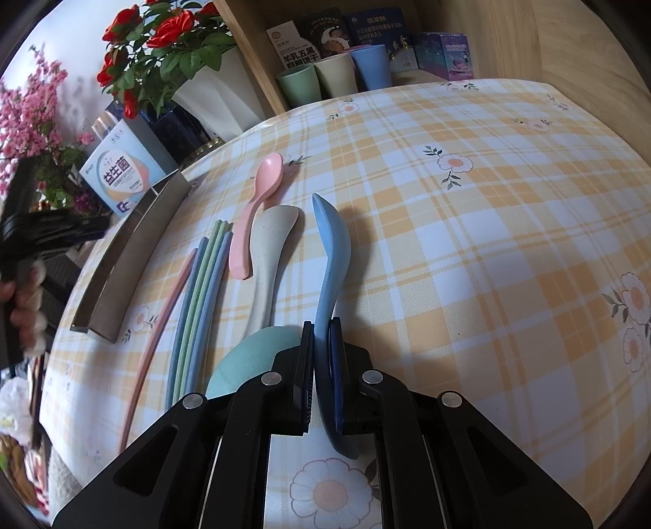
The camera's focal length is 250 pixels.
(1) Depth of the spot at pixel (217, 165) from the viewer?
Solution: Around 0.369 m
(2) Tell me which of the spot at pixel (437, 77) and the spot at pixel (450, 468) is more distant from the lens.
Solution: The spot at pixel (437, 77)
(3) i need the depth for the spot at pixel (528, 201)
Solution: Around 0.126 m
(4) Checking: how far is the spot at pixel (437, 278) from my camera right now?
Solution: Around 0.123 m
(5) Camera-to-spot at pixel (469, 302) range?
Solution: Around 0.108 m
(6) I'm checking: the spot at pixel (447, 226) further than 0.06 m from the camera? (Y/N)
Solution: Y
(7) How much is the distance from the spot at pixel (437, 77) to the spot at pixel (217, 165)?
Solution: Around 0.512 m
